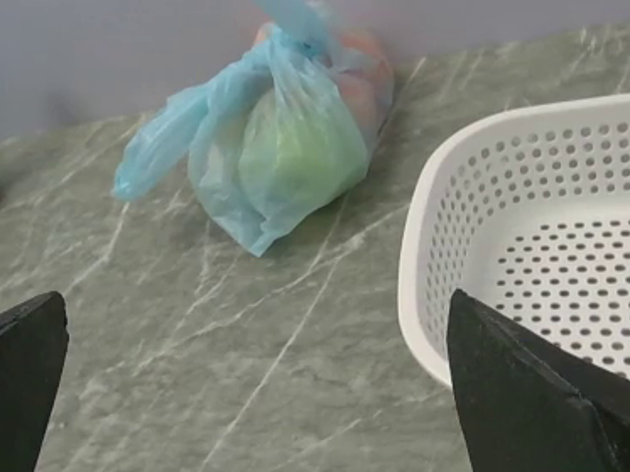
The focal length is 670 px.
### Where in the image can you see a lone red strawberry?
not in frame

